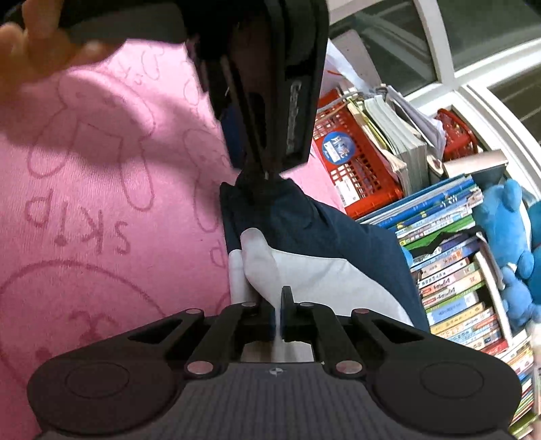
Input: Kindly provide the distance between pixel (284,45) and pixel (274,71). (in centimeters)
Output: Looks like 1.0cm.
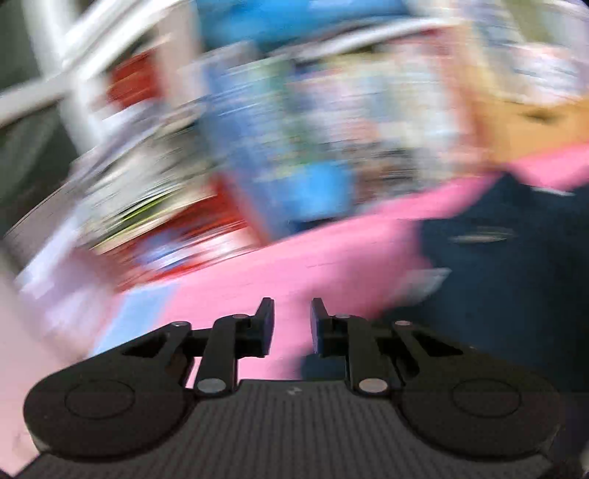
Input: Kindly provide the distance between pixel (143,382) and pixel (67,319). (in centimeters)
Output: Looks like 50.6cm.
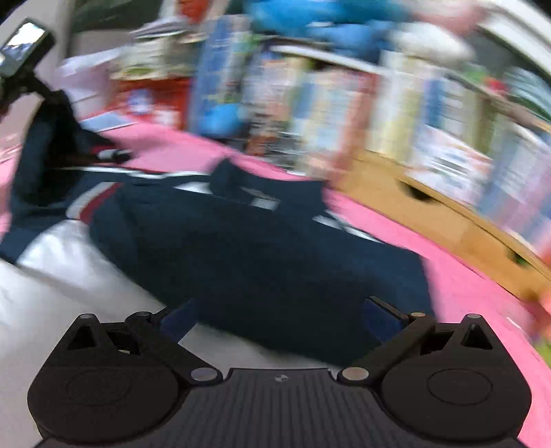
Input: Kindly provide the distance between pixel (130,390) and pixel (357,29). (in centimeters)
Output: Looks like 52.4cm.
